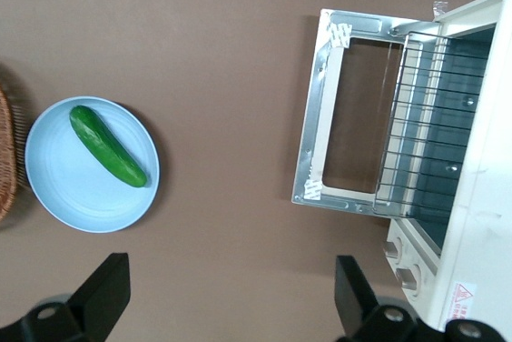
Q: What is the depth value of the white oven (millimeters)? Roughly is fine. Reply in plain English.
A: Somewhere near 499 millimeters.
Q: Can you confirm the white oven lies to the right of the end effector? (yes/no)
A: yes
